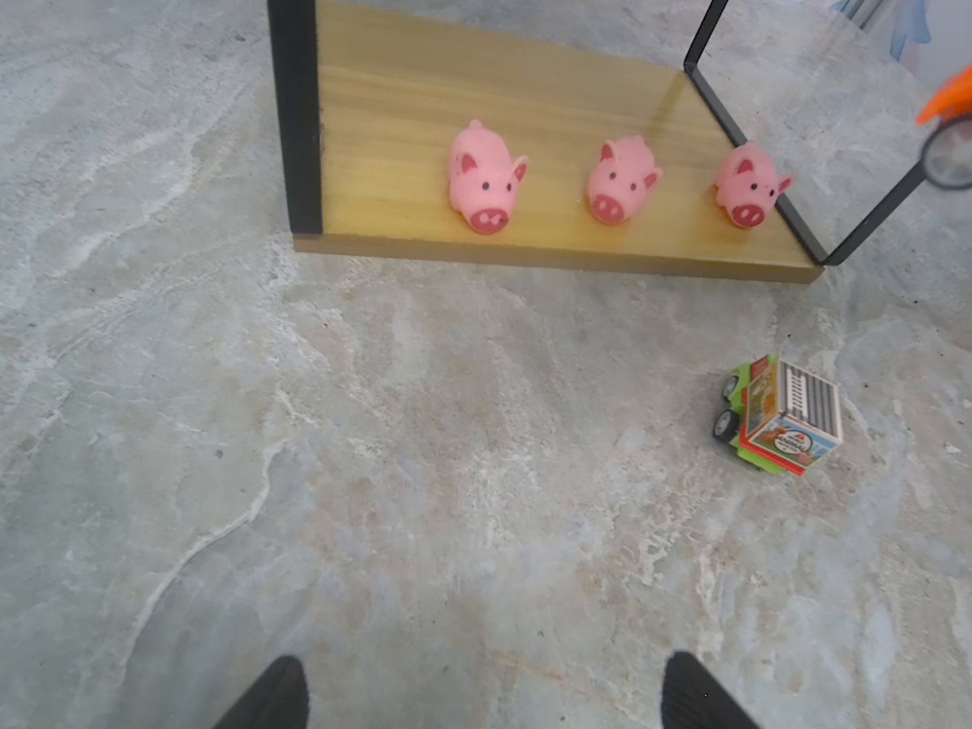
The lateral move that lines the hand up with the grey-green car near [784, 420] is 11.2 centimetres right.
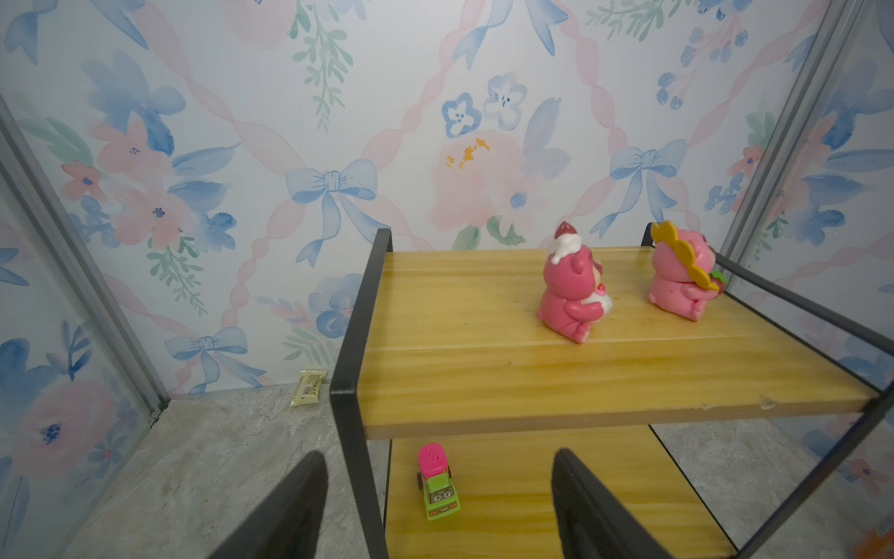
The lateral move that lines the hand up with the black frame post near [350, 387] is 4.0 centimetres left.
